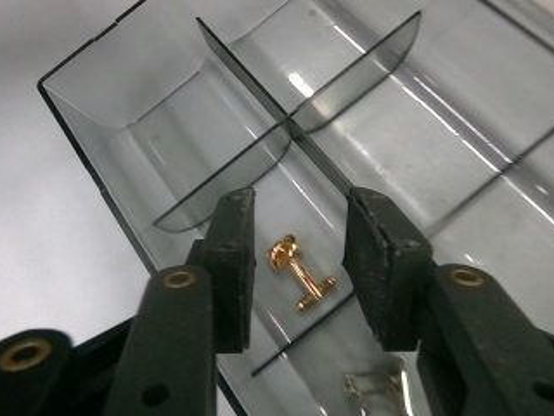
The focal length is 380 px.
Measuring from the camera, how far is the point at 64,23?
20.0 centimetres

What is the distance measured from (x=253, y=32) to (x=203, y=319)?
0.480 ft

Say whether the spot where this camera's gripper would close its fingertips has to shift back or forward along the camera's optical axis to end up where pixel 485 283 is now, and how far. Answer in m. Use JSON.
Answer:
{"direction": "back", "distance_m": 0.045}

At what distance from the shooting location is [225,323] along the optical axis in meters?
0.078

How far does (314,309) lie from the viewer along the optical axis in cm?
13.3

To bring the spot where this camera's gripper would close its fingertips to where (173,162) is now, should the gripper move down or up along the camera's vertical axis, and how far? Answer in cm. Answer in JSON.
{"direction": "up", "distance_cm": 2.6}

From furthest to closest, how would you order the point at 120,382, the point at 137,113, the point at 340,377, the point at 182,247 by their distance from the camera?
the point at 137,113
the point at 182,247
the point at 340,377
the point at 120,382

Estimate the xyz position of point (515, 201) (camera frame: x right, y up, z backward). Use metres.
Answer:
(0.082, 0.002, -0.129)

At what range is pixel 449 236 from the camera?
0.428 feet

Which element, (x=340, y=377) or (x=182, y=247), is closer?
(x=340, y=377)

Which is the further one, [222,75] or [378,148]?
[222,75]

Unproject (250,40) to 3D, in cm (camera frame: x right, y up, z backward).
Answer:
(-1.2, 7.5, -16.9)

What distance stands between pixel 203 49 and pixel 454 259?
133 mm

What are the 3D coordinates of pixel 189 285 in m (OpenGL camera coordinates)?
(-0.016, -0.014, -0.070)

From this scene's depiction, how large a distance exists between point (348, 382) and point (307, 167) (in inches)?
3.07

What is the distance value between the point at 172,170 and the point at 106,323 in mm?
67

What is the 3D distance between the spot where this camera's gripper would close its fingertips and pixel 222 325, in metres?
0.044

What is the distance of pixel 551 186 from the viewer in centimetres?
12.7

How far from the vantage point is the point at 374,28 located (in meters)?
0.156

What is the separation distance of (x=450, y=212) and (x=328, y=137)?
0.174 ft

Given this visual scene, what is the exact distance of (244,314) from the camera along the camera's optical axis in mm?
79

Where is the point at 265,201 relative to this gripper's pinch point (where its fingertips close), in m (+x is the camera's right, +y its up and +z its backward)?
(-0.014, 0.009, -0.035)

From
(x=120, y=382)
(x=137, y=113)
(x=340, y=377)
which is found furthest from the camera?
(x=137, y=113)

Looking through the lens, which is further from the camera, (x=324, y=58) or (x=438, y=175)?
(x=324, y=58)

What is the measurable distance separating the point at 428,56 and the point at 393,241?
0.106m

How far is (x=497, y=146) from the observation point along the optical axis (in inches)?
5.29

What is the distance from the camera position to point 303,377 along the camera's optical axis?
0.129 m
